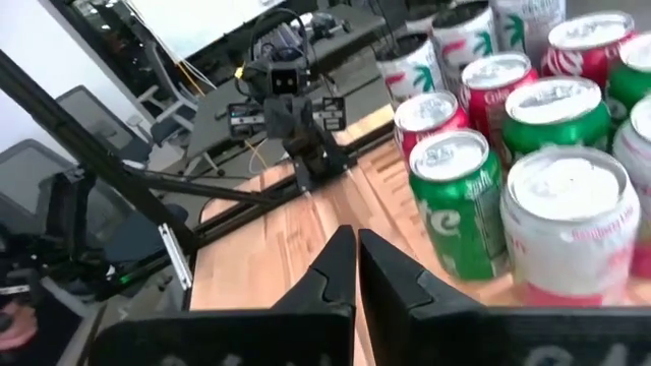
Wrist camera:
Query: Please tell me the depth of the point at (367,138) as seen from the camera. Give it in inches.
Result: 32.1
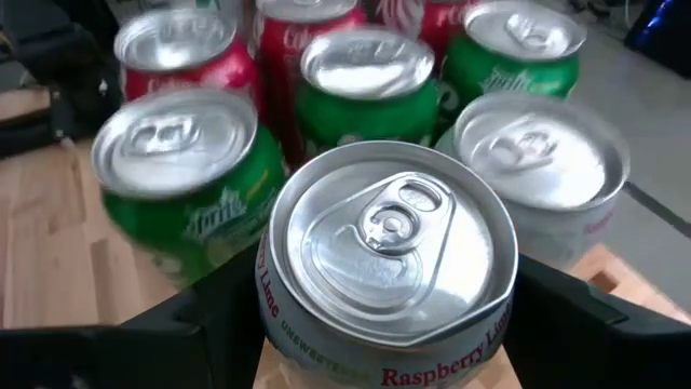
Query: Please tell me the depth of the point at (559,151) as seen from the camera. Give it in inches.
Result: 4.7
